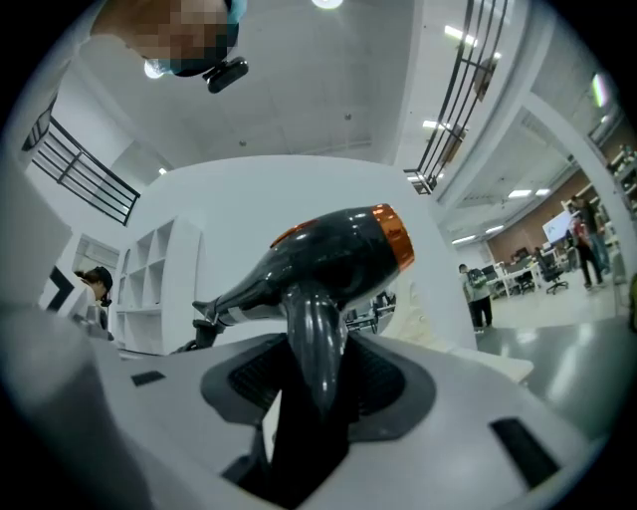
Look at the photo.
distance from camera to the point at (x=219, y=212) (inches)? Answer in JSON.

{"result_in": 39.6}

depth from camera for the point at (x=281, y=188)
(in inches) Answer in JSON.

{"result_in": 39.8}

Taking 20in as the threshold, is the point at (x=424, y=222) beyond it from the camera? Answer in JSON.

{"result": true}

how far away is the point at (x=321, y=177) from the camera in this shot
(in inches) Answer in JSON.

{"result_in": 40.2}

Range to the point at (x=190, y=225) (inches)? Answer in JSON.

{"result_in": 34.6}

How far away from the viewer does the point at (x=378, y=276) sit (inches)? Answer in JSON.

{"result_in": 4.0}

Estimate the distance between the camera and the point at (x=390, y=146). (in inches) Answer in JSON.

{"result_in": 145.5}

